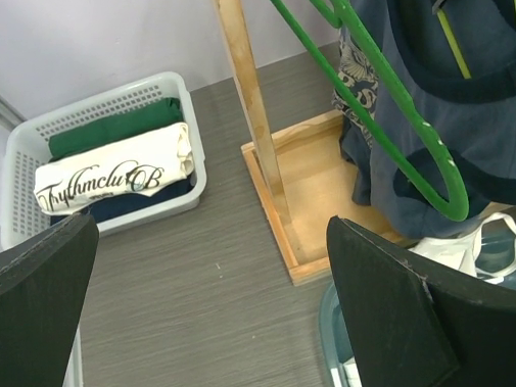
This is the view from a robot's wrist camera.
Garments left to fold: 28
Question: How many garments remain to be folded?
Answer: There are 28 garments left to fold.

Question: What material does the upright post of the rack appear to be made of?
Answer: The upright post appears to be made of light-coloured wood.

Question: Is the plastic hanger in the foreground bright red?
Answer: No, it is green.

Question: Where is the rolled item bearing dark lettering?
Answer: In the white basket.

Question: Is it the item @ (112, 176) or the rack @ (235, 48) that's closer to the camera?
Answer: the rack

